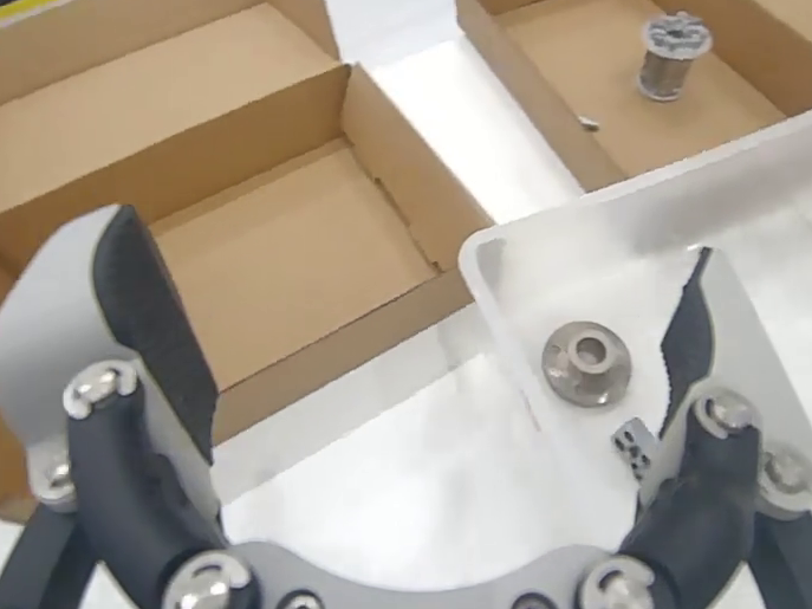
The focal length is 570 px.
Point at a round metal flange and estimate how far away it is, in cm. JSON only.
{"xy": [585, 364], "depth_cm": 35.4}
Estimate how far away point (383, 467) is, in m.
0.338
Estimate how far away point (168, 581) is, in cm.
6.7
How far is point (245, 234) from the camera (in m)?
0.446
